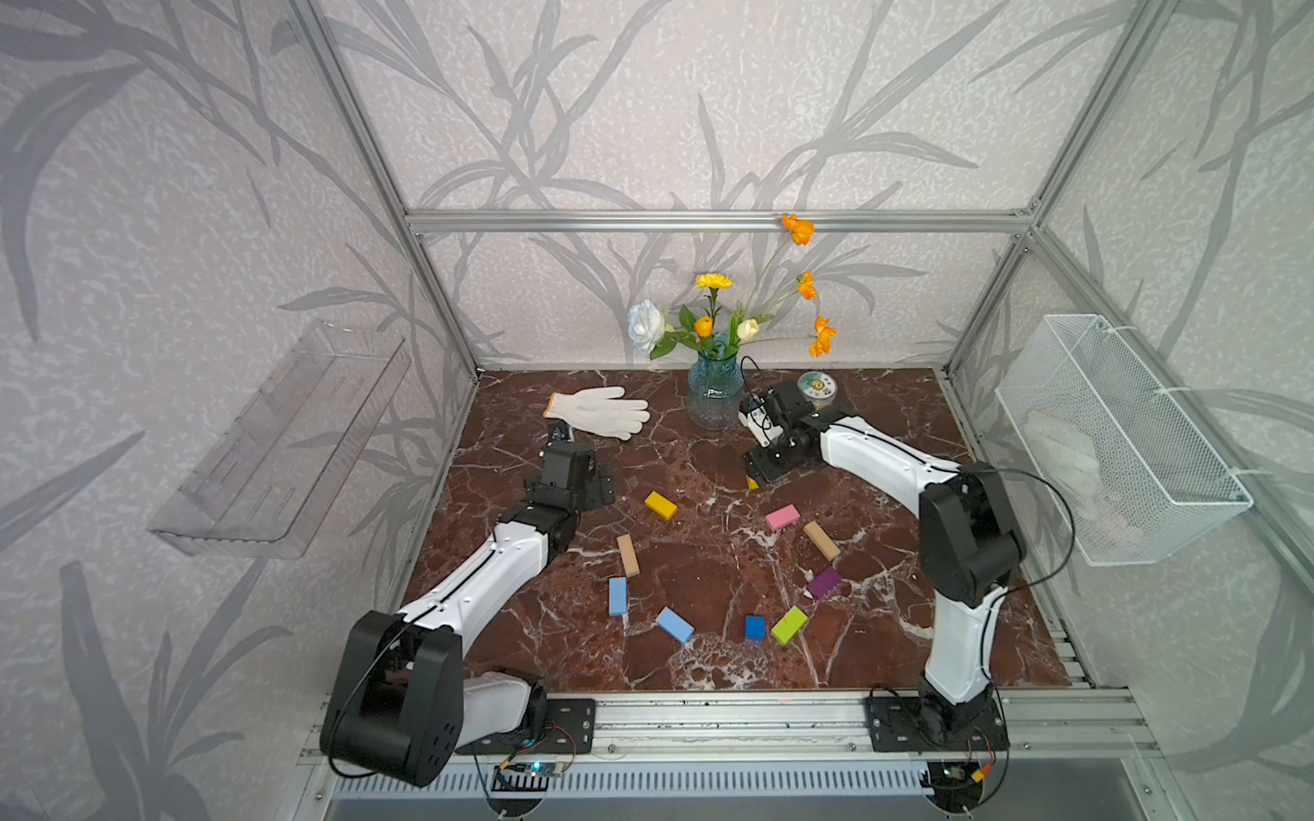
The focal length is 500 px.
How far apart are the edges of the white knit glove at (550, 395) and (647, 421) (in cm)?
23.7
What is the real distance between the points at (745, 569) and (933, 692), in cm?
34.5
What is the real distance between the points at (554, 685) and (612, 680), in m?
0.092
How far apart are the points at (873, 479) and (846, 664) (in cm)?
37.7
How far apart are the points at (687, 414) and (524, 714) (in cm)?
65.3
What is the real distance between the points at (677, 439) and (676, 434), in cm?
1.8
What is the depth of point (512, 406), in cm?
116.4
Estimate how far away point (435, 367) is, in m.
1.118
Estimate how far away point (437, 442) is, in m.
1.127
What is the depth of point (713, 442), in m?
1.099
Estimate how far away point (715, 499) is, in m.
1.006
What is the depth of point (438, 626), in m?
0.443
